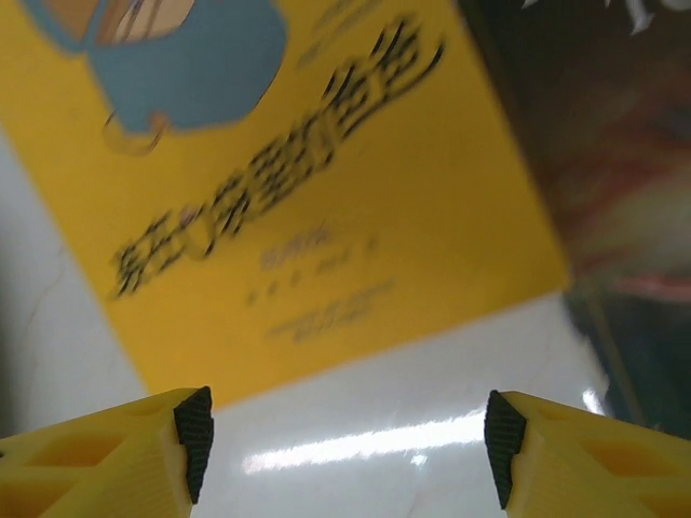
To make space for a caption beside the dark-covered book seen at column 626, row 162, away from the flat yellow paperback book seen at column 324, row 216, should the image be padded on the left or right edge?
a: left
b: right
b
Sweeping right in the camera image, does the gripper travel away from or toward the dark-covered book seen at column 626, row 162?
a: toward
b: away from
a
